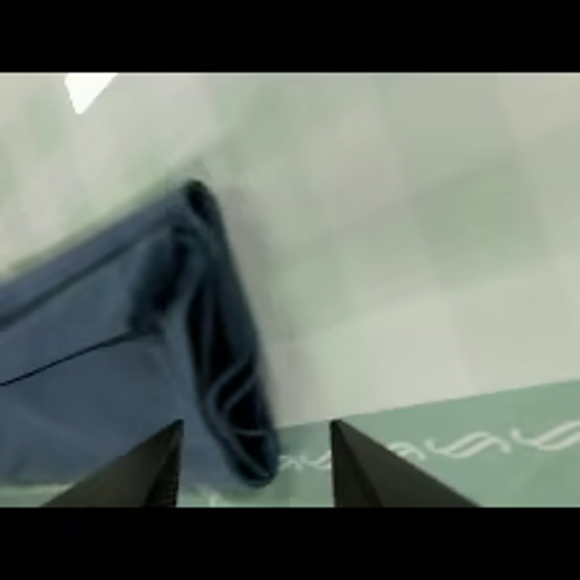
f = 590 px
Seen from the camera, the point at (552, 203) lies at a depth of 194 millimeters.
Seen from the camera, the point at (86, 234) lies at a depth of 373 millimeters.
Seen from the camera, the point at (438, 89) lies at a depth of 207 millimeters.
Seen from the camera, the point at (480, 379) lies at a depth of 225 millimeters.
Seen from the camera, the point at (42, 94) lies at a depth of 365 millimeters.
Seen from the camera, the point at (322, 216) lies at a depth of 254 millimeters.
